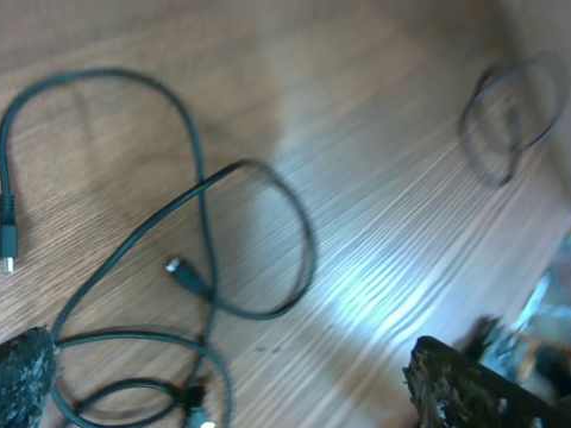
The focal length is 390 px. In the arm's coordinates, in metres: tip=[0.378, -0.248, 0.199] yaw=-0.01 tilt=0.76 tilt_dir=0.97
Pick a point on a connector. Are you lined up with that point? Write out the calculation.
Connector: at (5, 239)
Going straight down, the gripper lands at: (97, 299)
Offset right in the picture ≈ -0.062 m
Offset up in the picture ≈ 0.039 m
Picture right, in the arm's axes = (cos(yaw), sin(yaw)) = (cos(-0.01), sin(-0.01)) = (1.000, -0.010)
Picture up, in the arm's axes = (-sin(yaw), cos(yaw)) = (0.010, 1.000)
Move = offset right * picture right + offset up * picture up = -0.062 * (1.000, -0.010) + 0.039 * (0.010, 1.000) = (-0.062, 0.040) m
Target = tip + move = (0.378, -0.248) + (-0.062, 0.040) = (0.316, -0.208) m
Distance to move = sqrt((-0.062)^2 + 0.040^2) = 0.074 m
Lined up (within 0.02 m)? 0.074 >= 0.02, so no
